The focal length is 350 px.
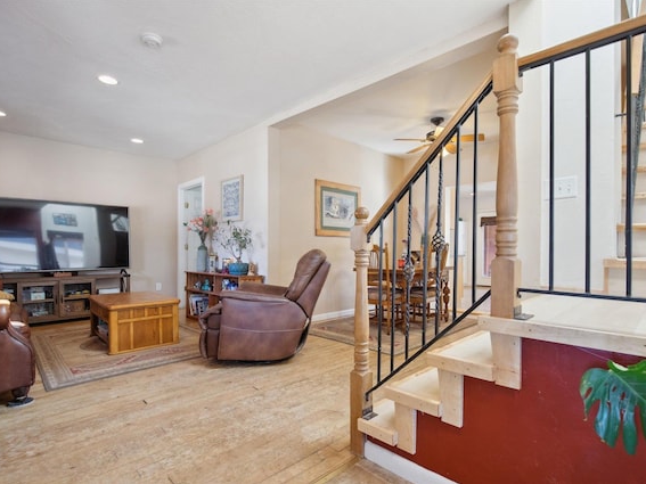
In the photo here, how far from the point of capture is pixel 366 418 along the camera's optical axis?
1.68 m

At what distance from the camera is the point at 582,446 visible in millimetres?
1065

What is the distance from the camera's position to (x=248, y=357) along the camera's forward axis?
2925 mm

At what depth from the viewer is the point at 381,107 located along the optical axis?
13.2 ft

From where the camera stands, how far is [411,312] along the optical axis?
4552mm

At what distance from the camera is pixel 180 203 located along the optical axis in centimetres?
616

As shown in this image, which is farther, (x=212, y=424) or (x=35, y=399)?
(x=35, y=399)

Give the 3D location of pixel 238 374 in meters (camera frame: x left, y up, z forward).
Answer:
(0.67, -1.05, 2.78)

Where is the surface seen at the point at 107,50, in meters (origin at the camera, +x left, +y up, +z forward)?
(1.70, 1.52, 2.81)

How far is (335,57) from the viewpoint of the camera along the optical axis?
291 cm

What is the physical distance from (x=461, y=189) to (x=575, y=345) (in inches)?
240

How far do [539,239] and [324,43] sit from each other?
2123 mm

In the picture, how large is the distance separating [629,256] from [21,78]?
4.60 metres

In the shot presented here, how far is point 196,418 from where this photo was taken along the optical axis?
2066 millimetres

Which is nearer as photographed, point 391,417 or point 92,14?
point 391,417

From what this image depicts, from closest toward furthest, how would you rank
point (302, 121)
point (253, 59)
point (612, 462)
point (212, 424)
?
point (612, 462)
point (212, 424)
point (253, 59)
point (302, 121)

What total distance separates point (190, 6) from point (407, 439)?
2.80m

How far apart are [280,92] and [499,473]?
11.5 ft

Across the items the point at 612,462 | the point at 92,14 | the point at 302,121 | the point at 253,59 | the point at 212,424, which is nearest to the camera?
the point at 612,462

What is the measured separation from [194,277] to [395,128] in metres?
3.57

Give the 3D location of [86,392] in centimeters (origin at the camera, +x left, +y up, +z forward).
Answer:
(165, -105, 248)

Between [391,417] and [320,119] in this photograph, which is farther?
[320,119]

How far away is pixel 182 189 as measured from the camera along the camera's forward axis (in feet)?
20.1
